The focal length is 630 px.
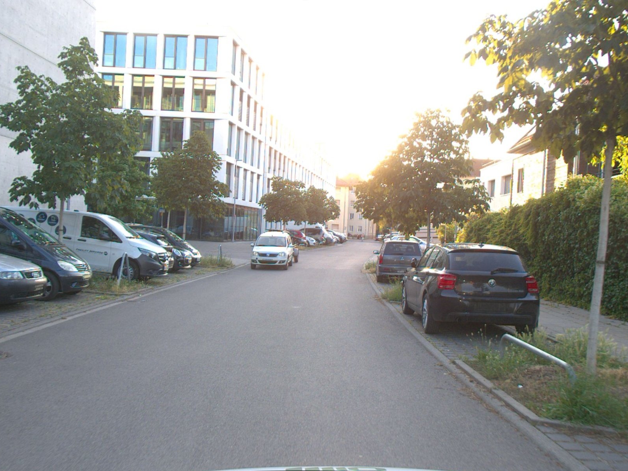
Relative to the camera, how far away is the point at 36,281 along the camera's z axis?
1140cm

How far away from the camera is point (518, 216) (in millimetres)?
19660

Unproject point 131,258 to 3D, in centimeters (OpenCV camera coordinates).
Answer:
(-514, 61, 1773)

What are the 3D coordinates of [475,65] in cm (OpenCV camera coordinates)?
(190, -191, 750)

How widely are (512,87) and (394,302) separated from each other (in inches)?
377

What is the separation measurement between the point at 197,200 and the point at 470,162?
48.7ft

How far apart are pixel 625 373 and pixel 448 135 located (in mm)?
10513

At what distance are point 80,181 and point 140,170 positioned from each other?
23052mm

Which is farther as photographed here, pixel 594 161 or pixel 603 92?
pixel 594 161

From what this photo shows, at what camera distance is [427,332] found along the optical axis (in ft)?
34.0

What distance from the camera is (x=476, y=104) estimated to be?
7345 mm

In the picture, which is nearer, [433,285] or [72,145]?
[433,285]

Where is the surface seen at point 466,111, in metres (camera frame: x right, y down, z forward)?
(1.70, -1.32, 7.07)

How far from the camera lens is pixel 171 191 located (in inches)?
1163

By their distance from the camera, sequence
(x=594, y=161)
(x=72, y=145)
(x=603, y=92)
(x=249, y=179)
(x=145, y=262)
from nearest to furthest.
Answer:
1. (x=603, y=92)
2. (x=594, y=161)
3. (x=72, y=145)
4. (x=145, y=262)
5. (x=249, y=179)

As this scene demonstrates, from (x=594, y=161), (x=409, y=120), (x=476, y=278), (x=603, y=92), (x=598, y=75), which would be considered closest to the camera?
(x=603, y=92)

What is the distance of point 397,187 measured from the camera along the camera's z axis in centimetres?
1604

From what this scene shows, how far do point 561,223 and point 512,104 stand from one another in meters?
10.1

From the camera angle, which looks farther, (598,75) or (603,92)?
(598,75)

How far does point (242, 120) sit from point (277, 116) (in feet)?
45.4

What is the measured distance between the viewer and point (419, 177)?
1538cm

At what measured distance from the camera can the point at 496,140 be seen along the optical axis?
24.8 feet

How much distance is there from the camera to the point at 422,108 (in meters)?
16.3
